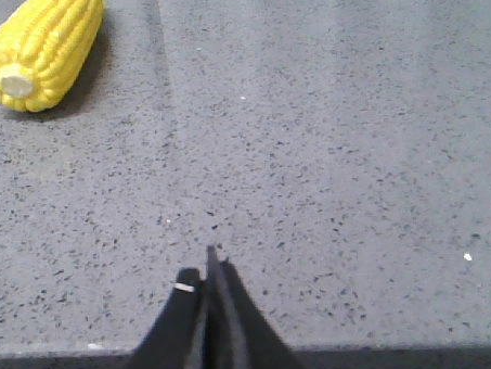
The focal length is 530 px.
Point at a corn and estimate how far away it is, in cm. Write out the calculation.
Position in the image: (33, 56)
Endpoints: (6, 21), (83, 60)
Span in the image = √((83 - 6)² + (60 - 21)²) = 86 px
Physical span ≈ 4.8 cm
Depth = focal length · physical span / span in the image = 530 · 4.8 / 86 = 29.6 cm
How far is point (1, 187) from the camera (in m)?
0.25
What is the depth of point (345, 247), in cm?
20.0
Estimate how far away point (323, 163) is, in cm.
24.4
